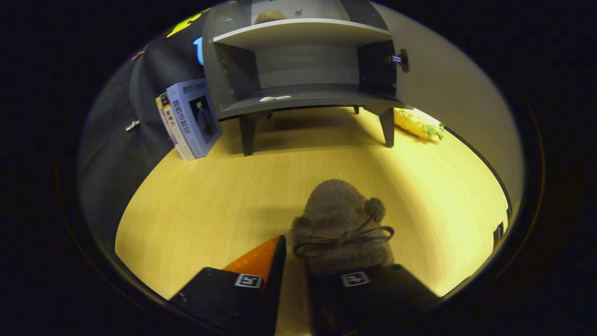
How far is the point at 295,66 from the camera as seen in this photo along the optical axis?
38.4 cm

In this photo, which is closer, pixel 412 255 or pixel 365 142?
pixel 412 255

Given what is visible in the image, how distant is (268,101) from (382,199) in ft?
0.81

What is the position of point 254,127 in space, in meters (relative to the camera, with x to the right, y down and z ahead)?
(-0.099, -0.110, 0.290)

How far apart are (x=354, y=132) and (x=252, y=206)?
29.6cm

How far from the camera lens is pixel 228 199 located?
0.746ft

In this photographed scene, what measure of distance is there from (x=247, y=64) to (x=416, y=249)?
576mm

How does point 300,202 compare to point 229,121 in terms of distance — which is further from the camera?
point 229,121

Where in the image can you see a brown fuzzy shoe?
(338,220)

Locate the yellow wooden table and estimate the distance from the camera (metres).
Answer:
(210, 205), 0.219 metres

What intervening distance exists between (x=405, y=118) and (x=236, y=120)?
0.56 meters

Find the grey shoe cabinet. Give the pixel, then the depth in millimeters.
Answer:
[303,96], 227 millimeters

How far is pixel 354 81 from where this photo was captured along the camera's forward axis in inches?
16.27

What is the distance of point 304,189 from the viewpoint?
22.8cm

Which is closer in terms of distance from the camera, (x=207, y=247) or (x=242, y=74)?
(x=207, y=247)

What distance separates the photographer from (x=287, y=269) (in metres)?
0.14

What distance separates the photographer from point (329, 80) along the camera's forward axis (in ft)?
1.37

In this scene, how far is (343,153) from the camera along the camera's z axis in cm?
28.5

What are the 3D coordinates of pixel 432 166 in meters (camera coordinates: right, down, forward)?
(0.269, -0.018, 0.233)

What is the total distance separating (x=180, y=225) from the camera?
0.19 meters
